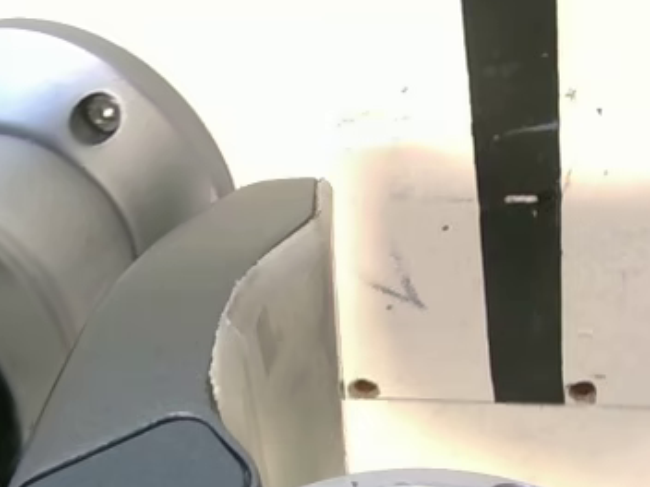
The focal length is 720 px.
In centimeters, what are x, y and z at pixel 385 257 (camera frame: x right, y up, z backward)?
(1.6, -0.4, -19.8)

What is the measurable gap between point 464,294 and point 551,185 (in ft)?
0.13

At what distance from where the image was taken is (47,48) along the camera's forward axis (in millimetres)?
175

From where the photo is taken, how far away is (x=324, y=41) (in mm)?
171

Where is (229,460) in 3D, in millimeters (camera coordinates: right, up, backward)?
(-9, -21, -69)

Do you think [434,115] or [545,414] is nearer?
[434,115]

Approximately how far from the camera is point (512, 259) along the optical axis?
0.19 m

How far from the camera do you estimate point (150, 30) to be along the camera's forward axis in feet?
0.58

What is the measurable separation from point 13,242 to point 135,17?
6.4cm

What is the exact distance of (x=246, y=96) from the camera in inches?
7.17

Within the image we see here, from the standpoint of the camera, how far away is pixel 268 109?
18.3 cm

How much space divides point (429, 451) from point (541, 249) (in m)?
0.08

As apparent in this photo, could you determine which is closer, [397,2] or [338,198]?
[397,2]

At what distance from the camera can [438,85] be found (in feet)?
0.56

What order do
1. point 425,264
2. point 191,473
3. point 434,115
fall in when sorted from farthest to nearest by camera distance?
point 425,264 > point 434,115 > point 191,473

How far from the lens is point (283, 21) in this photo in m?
0.17

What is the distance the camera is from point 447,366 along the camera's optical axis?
0.700ft

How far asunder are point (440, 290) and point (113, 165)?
0.09 meters

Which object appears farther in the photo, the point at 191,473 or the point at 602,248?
the point at 602,248

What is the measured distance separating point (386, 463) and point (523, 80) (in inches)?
5.40

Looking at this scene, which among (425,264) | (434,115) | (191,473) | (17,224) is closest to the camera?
(191,473)

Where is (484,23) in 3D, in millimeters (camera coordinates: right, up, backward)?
(36, 49, -160)

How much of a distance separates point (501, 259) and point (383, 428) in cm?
7.5
